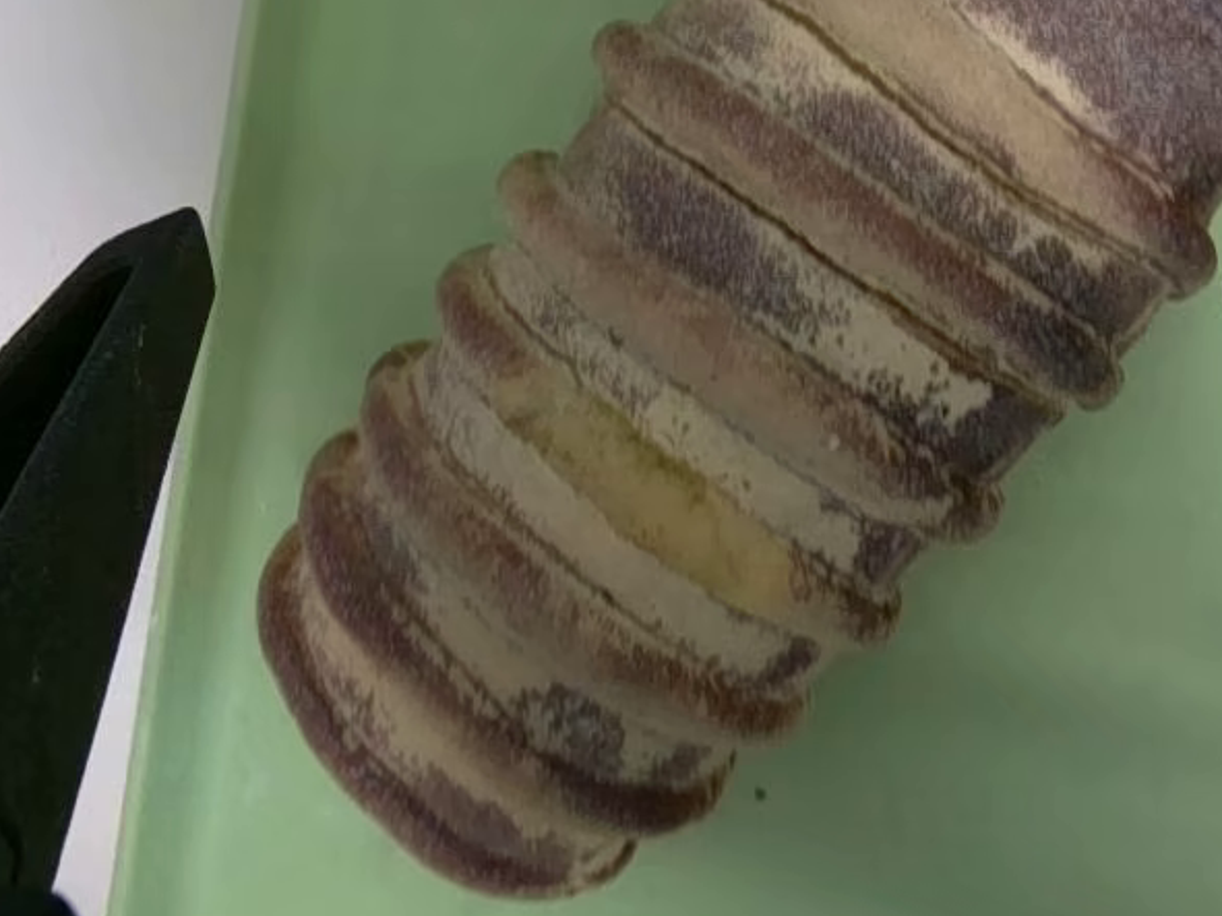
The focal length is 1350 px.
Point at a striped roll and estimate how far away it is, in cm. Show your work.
Pixel: (799, 282)
Opposite edges: (585, 122), (1018, 461)
Size in pixels = √((1018 - 585)² + (461 - 122)²) = 550 px
Physical size ≈ 6.0 cm
Depth = focal length · physical size / size in pixels = 1350 · 6.0 / 550 = 14.7 cm
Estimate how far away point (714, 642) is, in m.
0.146
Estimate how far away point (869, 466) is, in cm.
13.6
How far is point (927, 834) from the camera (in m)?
0.176
